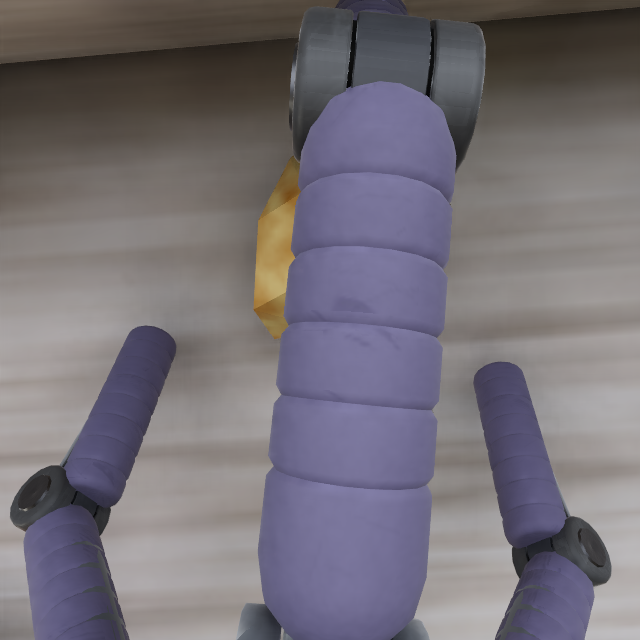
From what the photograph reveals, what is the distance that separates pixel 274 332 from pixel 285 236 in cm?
3.2

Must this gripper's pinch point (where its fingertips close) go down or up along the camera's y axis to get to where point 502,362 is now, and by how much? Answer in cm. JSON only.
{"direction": "down", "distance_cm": 2.1}

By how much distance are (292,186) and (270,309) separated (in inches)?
1.18

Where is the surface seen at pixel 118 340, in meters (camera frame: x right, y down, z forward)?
(-0.062, 0.006, 0.163)

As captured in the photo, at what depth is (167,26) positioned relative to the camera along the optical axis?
132mm

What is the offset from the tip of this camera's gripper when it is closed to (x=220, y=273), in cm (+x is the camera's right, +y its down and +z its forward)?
(-3.4, -0.4, 2.8)

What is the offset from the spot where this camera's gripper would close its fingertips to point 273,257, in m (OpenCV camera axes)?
(-0.015, -0.005, -0.007)

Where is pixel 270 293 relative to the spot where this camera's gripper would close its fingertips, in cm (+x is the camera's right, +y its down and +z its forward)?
(-1.6, 0.3, -0.5)

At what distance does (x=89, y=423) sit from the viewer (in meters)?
0.123

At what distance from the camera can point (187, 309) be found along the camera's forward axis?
0.161m

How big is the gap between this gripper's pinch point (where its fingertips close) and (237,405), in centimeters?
5.9

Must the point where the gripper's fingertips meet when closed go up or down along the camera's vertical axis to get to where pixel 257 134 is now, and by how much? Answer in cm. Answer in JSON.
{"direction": "up", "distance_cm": 4.4}

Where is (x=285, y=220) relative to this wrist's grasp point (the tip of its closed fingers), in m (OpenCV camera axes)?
(-0.012, -0.013, -0.011)

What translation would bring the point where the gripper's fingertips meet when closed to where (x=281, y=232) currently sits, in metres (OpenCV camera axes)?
(-0.013, -0.010, -0.010)

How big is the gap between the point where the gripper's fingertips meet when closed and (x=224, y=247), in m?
0.044

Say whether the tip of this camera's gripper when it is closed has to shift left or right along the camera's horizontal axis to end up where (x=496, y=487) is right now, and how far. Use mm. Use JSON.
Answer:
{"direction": "right", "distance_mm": 38}

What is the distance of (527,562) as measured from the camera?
0.116m

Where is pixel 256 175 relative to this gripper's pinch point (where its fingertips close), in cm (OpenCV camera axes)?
(-2.2, -3.2, 2.3)

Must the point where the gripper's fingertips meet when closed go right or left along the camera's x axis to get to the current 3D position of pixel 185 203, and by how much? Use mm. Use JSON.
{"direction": "left", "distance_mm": 44}
